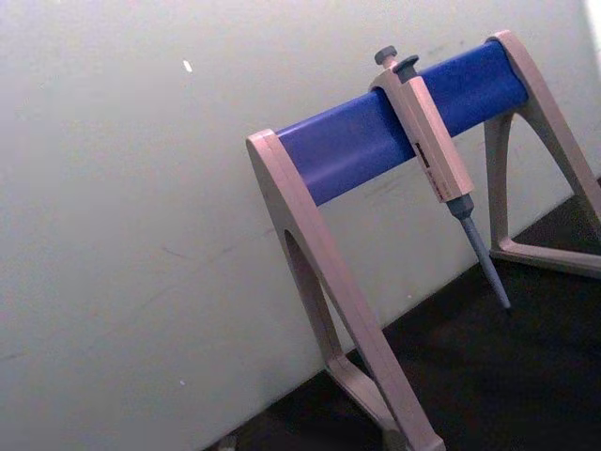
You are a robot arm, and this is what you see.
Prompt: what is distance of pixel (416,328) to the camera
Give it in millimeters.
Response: roughly 468mm

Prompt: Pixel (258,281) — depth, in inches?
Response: roughly 17.2in

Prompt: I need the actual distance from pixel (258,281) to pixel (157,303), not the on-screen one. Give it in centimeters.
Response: roughly 11.3cm

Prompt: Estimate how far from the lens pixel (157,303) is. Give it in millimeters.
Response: roughly 395mm

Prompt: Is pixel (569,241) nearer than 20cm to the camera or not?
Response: no

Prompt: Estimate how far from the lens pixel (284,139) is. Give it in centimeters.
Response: roughly 29.6cm

